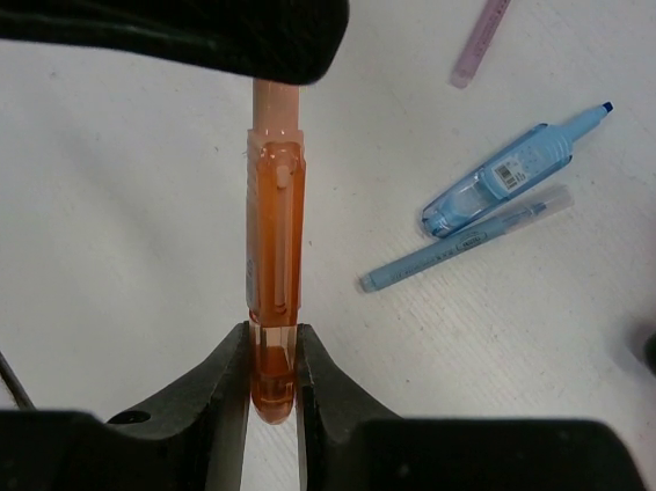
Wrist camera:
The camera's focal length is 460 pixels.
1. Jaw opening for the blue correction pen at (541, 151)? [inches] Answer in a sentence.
My estimate is 1.0 inches.
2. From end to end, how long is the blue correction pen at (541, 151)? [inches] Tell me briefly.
4.6 inches, roughly.
